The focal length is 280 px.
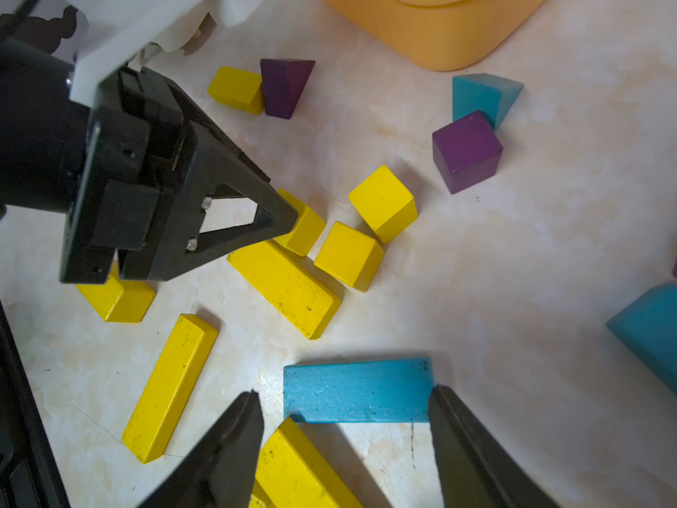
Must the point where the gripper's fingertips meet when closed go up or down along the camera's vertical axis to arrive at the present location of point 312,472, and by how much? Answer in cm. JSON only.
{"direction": "down", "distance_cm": 5.9}

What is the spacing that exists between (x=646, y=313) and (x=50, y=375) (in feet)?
1.464

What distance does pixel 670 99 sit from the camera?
156mm

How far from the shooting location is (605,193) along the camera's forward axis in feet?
0.515

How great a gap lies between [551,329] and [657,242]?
68mm

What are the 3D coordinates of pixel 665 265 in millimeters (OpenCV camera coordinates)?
(167, 5, 142)

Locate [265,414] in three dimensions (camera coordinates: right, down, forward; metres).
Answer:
(-0.049, 0.100, 0.196)

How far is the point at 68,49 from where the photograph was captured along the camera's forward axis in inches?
16.91

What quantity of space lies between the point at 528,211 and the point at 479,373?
3.68 inches

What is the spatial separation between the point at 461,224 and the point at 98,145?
17.9 centimetres

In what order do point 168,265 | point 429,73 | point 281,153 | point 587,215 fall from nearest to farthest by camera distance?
point 168,265 → point 587,215 → point 429,73 → point 281,153

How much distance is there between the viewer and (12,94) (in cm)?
9.4

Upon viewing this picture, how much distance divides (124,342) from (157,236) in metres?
0.190

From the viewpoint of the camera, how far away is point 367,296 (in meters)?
0.191

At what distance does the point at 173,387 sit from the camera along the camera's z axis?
208mm

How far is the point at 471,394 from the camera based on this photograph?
0.519ft

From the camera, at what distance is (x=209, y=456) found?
68mm

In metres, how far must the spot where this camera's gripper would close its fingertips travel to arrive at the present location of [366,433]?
0.092

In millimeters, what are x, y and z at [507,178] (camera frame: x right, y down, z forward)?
(107, -45, 177)

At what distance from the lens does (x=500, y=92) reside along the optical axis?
0.152 meters

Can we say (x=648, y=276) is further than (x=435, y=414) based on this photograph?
Yes

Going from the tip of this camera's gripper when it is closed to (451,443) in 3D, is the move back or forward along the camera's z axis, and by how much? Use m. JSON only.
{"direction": "back", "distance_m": 0.018}

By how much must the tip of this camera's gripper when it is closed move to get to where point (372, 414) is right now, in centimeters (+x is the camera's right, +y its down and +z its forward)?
(1.6, 3.5, 6.2)

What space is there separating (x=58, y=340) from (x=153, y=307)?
12.0 centimetres

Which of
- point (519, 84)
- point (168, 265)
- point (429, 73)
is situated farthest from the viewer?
point (429, 73)

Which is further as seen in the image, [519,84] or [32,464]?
[32,464]
